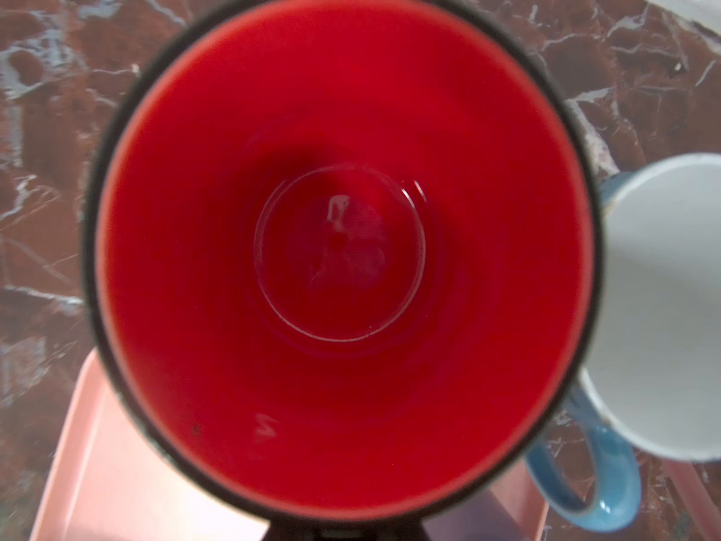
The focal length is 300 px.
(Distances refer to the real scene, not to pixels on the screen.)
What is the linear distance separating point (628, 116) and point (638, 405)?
7.72 inches

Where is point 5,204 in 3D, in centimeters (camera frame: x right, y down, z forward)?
(-19.7, -3.4, 15.6)

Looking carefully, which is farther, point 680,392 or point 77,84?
point 77,84

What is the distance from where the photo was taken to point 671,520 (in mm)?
215

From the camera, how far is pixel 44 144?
6.25 inches

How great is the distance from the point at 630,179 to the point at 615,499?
0.098 m

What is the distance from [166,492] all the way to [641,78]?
37.6 cm

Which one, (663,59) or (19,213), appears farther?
(663,59)

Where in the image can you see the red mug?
(341, 253)

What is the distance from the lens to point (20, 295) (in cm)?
15.7

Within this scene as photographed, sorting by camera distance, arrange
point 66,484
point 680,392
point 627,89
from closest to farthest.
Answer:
point 680,392, point 66,484, point 627,89

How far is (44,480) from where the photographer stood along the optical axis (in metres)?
0.158

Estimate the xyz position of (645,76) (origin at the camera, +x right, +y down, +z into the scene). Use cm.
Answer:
(18.4, -11.8, 21.2)

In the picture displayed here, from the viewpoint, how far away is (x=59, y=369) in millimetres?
159

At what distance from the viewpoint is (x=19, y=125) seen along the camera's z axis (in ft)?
0.514

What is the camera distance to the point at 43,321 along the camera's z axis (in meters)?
0.158

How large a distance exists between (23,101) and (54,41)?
3.6cm

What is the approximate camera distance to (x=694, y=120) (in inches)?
8.52
